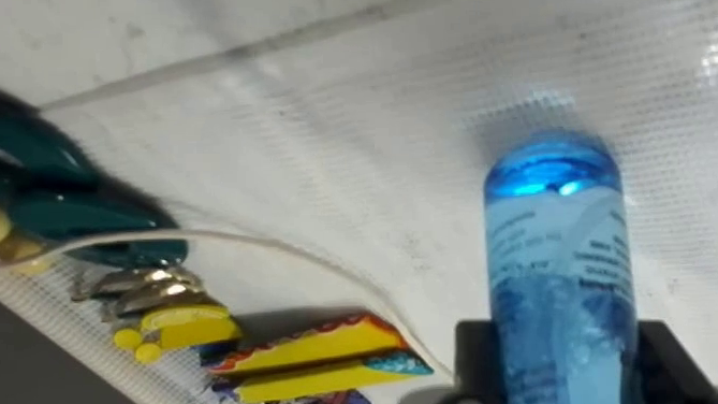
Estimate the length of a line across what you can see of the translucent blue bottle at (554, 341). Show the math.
Actual size ≈ 2.7 cm
Edges: (498, 349), (637, 330)
Size in the image = √((637 − 498)² + (349 − 330)²) = 140 px
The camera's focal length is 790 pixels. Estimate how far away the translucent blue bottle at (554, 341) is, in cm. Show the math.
Depth = focal length × actual size / size in the image = 790 × 2.7 / 140 = 15.2 cm
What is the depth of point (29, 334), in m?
0.369
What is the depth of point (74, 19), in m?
0.177
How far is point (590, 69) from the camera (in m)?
0.151
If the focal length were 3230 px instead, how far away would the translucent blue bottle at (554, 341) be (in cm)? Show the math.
Depth = focal length × actual size / size in the image = 3230 × 2.7 / 140 = 62.3 cm
